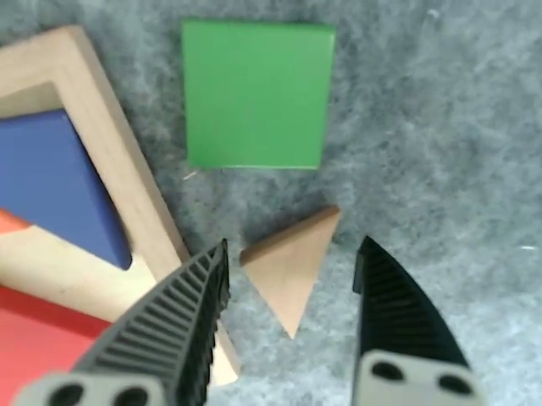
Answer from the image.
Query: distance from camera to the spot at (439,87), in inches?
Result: ~4.5 inches
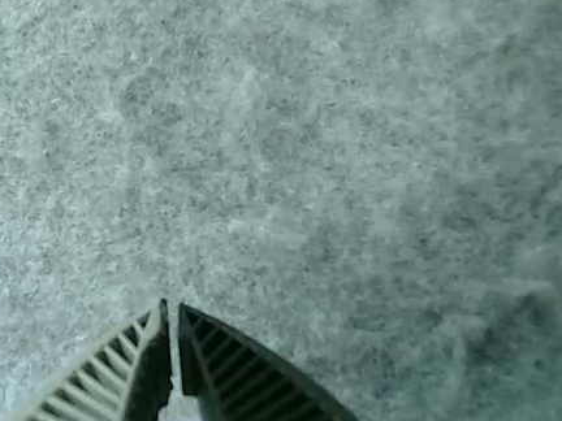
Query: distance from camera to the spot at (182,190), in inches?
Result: ~6.1 inches
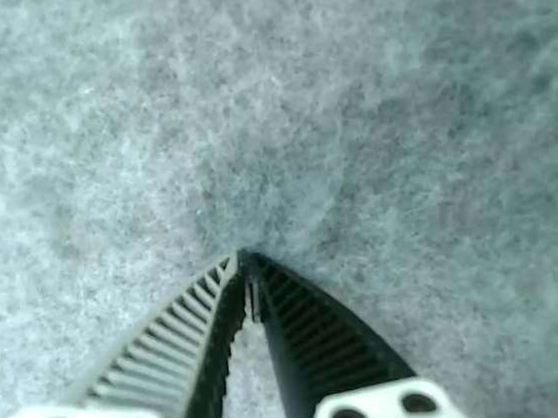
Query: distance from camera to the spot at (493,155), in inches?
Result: ~4.9 inches
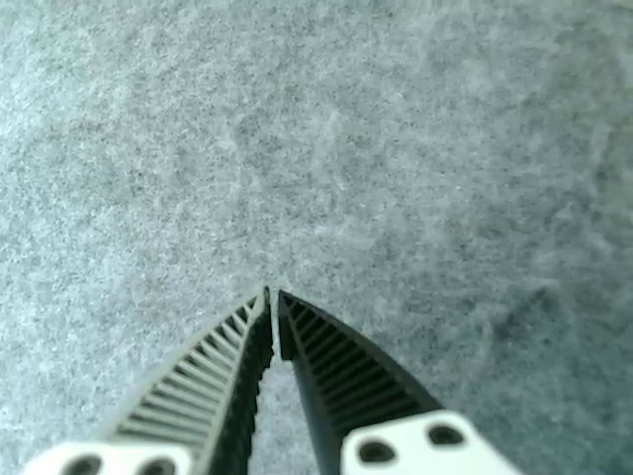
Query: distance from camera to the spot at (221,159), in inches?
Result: ~6.3 inches
